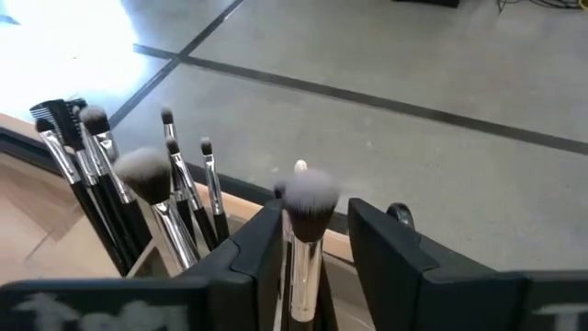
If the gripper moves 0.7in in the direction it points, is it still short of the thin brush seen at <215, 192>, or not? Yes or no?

Yes

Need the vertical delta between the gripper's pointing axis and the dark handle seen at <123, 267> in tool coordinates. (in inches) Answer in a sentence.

It's 2.3in down.

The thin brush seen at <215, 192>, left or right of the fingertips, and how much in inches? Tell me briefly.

Roughly 1.9in left for the thin brush seen at <215, 192>.

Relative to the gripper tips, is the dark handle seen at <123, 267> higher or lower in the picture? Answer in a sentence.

The dark handle seen at <123, 267> is lower in the picture.

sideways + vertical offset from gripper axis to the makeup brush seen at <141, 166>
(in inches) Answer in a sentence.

Go 3.1in left and 0.2in up.

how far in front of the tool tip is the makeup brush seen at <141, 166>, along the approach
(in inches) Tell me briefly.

Looks like 1.2in.

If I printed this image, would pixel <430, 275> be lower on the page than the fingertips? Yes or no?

Yes.

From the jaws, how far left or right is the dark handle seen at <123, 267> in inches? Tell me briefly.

For the dark handle seen at <123, 267>: 4.2in left.

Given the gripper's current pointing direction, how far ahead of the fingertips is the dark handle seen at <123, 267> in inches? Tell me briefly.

1.6in more.

